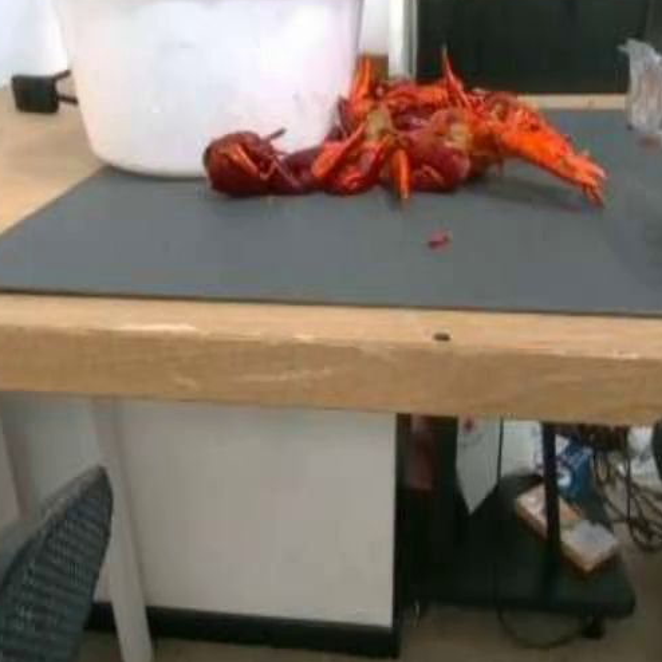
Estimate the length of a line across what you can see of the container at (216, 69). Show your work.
True size ≈ 18.3 cm
Edge pixels: (71, 66), (351, 73)
Size in pixels = √((351 − 71)² + (73 − 66)²) = 280 px
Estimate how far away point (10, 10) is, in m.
0.88
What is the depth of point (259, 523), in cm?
112.0
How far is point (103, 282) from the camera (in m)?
0.29
